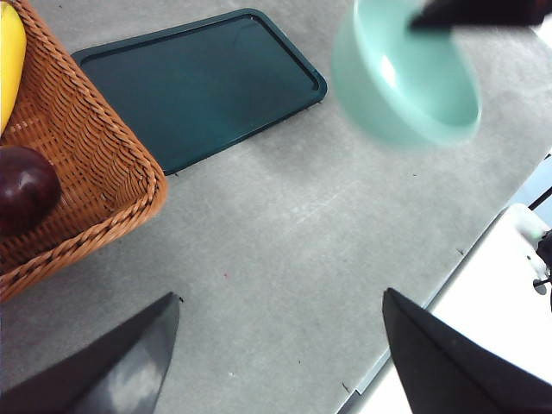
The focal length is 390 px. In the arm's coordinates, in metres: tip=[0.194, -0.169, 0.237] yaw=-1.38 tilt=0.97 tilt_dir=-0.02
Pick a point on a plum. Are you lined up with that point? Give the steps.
Plum: pixel (25, 189)
Spot straight below the gripper: (203, 400)
Error right in the image ≈ -0.139 m
Error up in the image ≈ 0.114 m
Image right, in the arm's axes = (cos(yaw), sin(yaw)) = (cos(-1.38), sin(-1.38)) = (0.190, -0.982)
Image up, in the arm's axes = (-sin(yaw), cos(yaw)) = (0.982, 0.190)
Move = error right × image right + error up × image up = -0.139 × (0.190, -0.982) + 0.114 × (0.982, 0.190) = (0.086, 0.158) m
Goal = tip + move = (0.194, -0.169) + (0.086, 0.158) = (0.280, -0.011) m
Distance to move = √(0.086² + 0.158²) = 0.180 m
Lined up (within 0.02 m)? 0.180 ≥ 0.02, so no
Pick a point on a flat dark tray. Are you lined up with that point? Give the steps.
Flat dark tray: pixel (194, 82)
Spot straight below the gripper: (203, 400)
Error right in the image ≈ -0.045 m
Error up in the image ≈ 0.315 m
Image right, in the arm's axes = (cos(yaw), sin(yaw)) = (cos(-1.38), sin(-1.38)) = (0.190, -0.982)
Image up, in the arm's axes = (-sin(yaw), cos(yaw)) = (0.982, 0.190)
Move = error right × image right + error up × image up = -0.045 × (0.190, -0.982) + 0.315 × (0.982, 0.190) = (0.301, 0.104) m
Goal = tip + move = (0.194, -0.169) + (0.301, 0.104) = (0.495, -0.065) m
Distance to move = √(0.301² + 0.104²) = 0.318 m
Lined up (within 0.02 m)? 0.318 ≥ 0.02, so no
